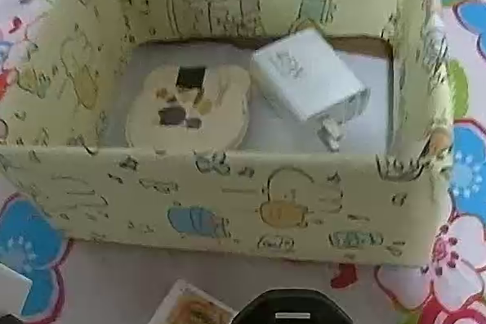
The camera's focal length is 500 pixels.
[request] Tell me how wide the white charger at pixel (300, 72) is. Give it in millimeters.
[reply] 63 millimeters
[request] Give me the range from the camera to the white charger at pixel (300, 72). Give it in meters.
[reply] 0.274 meters
